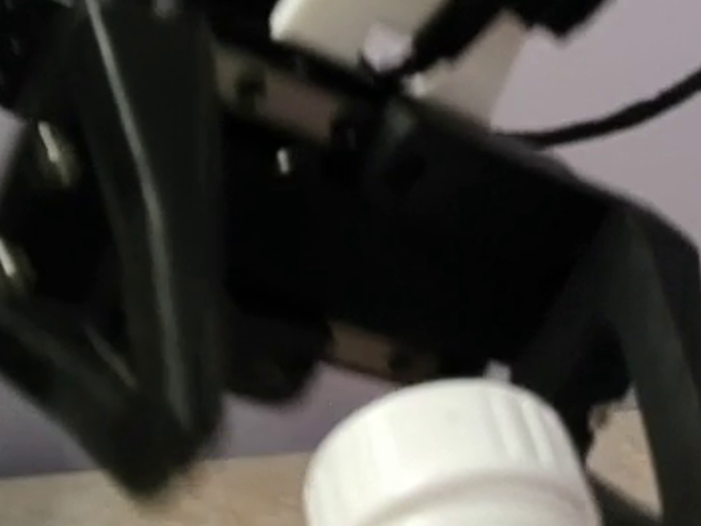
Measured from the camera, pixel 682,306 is 180 mm away.
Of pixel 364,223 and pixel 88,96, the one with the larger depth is pixel 364,223.
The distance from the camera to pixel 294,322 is 192 mm.
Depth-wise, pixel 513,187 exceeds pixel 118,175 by 58 mm.
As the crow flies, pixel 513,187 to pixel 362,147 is 30 mm.
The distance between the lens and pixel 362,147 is 193 mm.
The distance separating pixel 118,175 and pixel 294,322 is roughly 66 mm.
